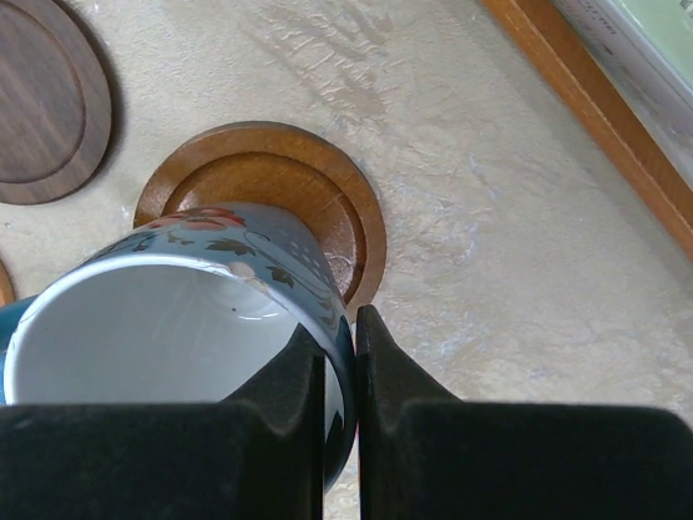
- Next: the spot at (613, 44) or the spot at (539, 205), which is closer to the camera?
Options: the spot at (613, 44) | the spot at (539, 205)
- the spot at (613, 44)
- Could you estimate how far the spot at (338, 505) is from the camera?
Options: 12.0 in | 7.2 in
- 12.0 in
- Estimate the camera's range to the spot at (540, 266).
Options: 2.1 in | 9.2 in | 4.4 in | 1.0 in
- 9.2 in
- Is the gap between the camera and the spot at (10, 241) smaller than 17 in?
Options: No | Yes
- Yes
- the depth at the spot at (20, 16)?
Options: 11.2 in | 6.9 in
- 6.9 in
- Between the spot at (10, 241) and the spot at (540, 266), what's the distance?
Options: 36.0 in | 69.6 in | 18.6 in | 9.6 in
- 9.6 in
